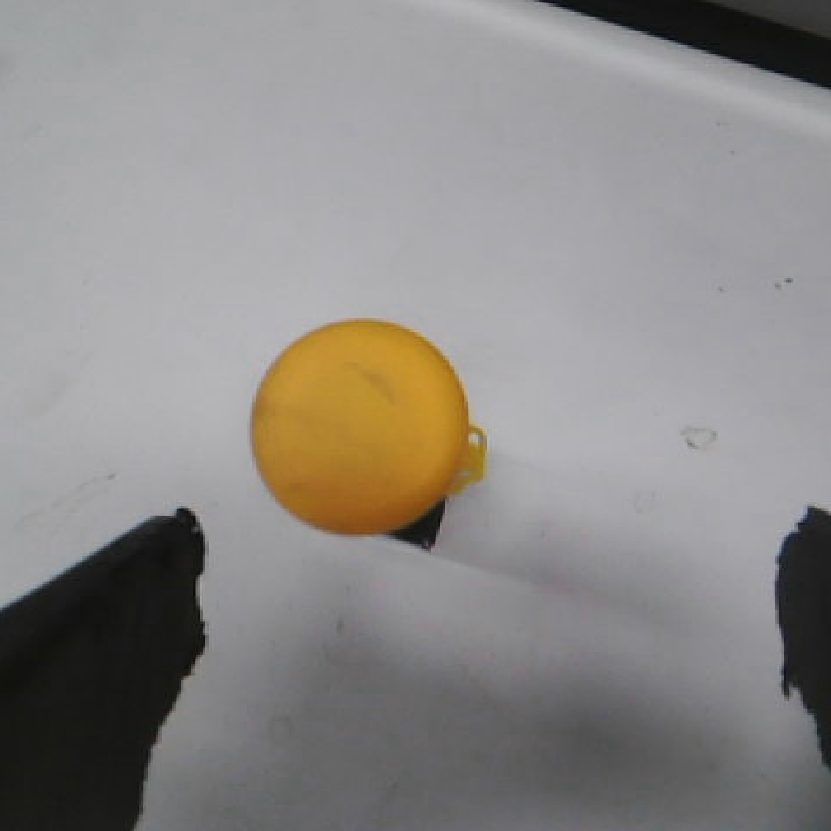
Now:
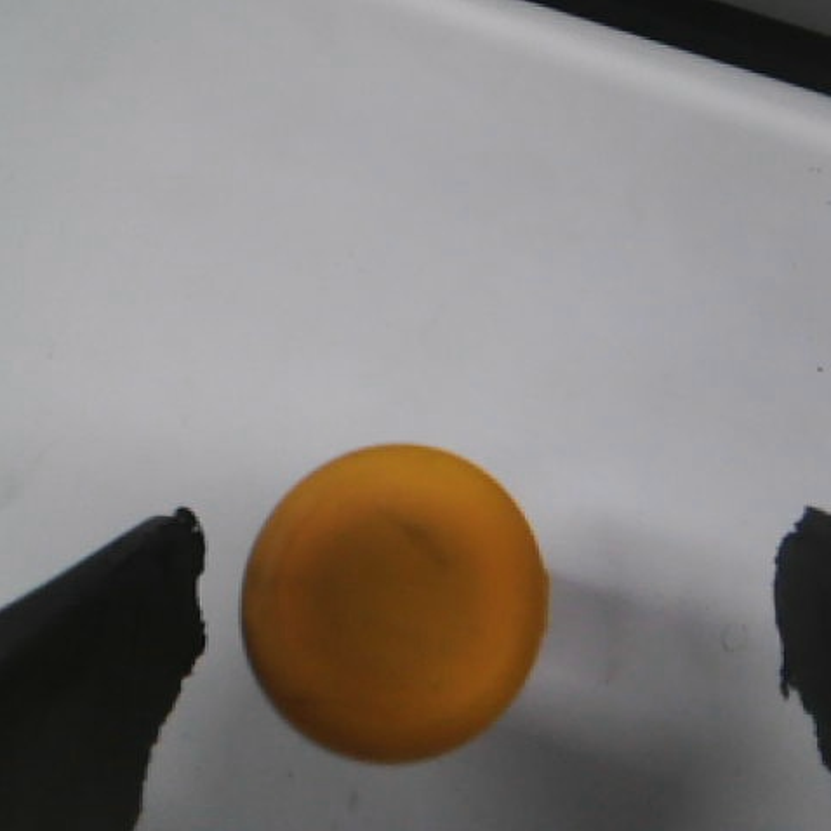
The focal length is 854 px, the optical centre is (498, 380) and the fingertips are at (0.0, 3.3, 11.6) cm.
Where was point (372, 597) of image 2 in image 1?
[343, 420]
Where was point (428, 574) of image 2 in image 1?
[382, 406]
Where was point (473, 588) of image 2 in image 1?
[415, 415]
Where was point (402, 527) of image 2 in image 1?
[363, 372]
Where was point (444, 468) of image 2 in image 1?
[393, 333]
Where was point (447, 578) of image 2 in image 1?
[395, 407]
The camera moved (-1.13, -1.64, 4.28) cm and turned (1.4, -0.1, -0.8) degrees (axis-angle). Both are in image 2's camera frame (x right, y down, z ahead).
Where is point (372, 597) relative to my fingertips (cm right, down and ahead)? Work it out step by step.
In image 1: (343, 420)
Lens distortion: small
Without the rotation = (343, 420) rotated by (-1.4, 0.1, 0.8) degrees = (344, 439)
Disparity in y = 439 - 597 = -158 px
Pixels from centre = 439 - 380 = 59 px
Depth = (focal length × move down - pixels from centre × move ahead) / disparity = (854 × (-1.64) - 59 × 4.28) / (-158) = (-1400.56 - 252.52) / (-158) = -1653.08 / (-158) = 10.5 cm
Right of the camera = (x - centre x) × depth / focal length = (372 - 498) × 10.5 / 854 = -1.5 cm
Down from the camera = (y - centre y) × depth / focal length = (597 - 380) × 10.5 / 854 = 2.7 cm
Offset = (right, down, depth) - fingertips = (-1.5, 2.7, 10.5) - (0.0, 3.3, 11.6) = (-1.5, -0.6, -1.1) cm
Between the fingers? yes
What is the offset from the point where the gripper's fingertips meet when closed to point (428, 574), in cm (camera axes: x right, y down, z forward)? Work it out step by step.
In image 1: (382, 406)
Lens distortion: small
Without the rotation = (382, 406) rotated by (-1.4, 0.1, 0.8) degrees = (383, 425)
Disparity in y = 425 - 574 = -149 px
Pixels from centre = 425 - 380 = 45 px
Depth = (focal length × move down - pixels from centre × move ahead) / disparity = (854 × (-1.64) - 45 × 4.28) / (-149) = (-1400.56 - 192.6) / (-149) = -1593.16 / (-149) = 10.7 cm
Right of the camera = (x - centre x) × depth / focal length = (428 - 498) × 10.7 / 854 = -0.9 cm
Down from the camera = (y - centre y) × depth / focal length = (574 - 380) × 10.7 / 854 = 2.4 cm
Offset = (right, down, depth) - fingertips = (-0.9, 2.4, 10.7) - (0.0, 3.3, 11.6) = (-0.9, -0.9, -0.9) cm
Between the fingers? maybe
